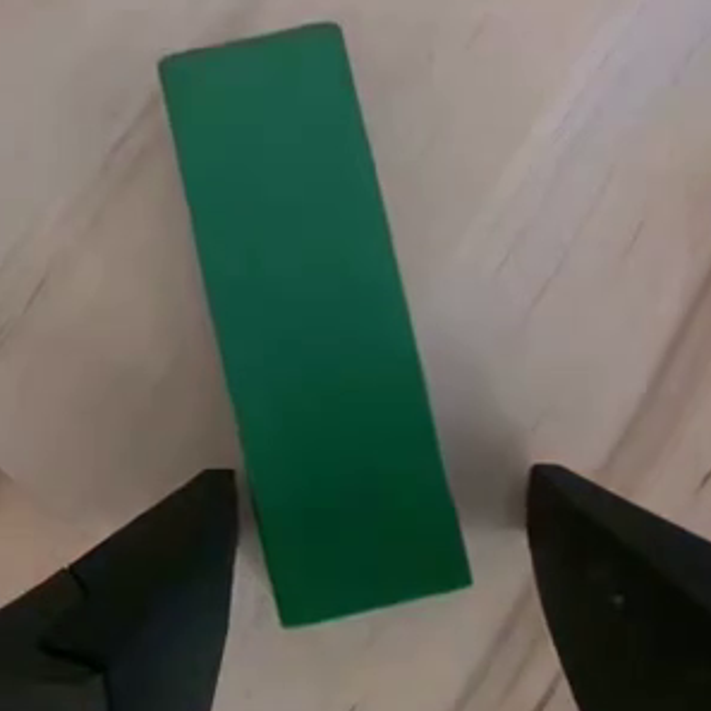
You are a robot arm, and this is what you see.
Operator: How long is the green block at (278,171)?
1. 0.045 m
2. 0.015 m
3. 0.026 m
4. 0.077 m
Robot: 4.
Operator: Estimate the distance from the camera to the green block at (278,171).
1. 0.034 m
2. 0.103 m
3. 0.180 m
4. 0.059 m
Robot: 2.
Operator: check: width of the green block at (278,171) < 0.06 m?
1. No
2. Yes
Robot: 2.
